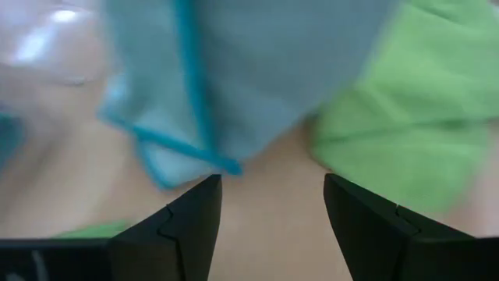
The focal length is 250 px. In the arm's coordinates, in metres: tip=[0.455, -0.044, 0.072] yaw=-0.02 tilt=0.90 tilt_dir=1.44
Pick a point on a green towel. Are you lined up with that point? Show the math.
Green towel: at (401, 133)
Going straight down, the gripper lands at: (251, 226)
Error right in the image ≈ 0.124 m
Error up in the image ≈ 0.072 m
Image right, in the arm's axes = (cos(yaw), sin(yaw)) = (cos(-0.02), sin(-0.02)) = (1.000, -0.020)
Image up, in the arm's axes = (-sin(yaw), cos(yaw)) = (0.020, 1.000)
Move = error right × image right + error up × image up = 0.124 × (1.000, -0.020) + 0.072 × (0.020, 1.000) = (0.125, 0.070) m
New position = tip + move = (0.455, -0.044) + (0.125, 0.070) = (0.580, 0.026) m
Length of the move = √(0.125² + 0.070²) = 0.143 m
Lined up (within 0.02 m)? 0.143 ≥ 0.02, so no
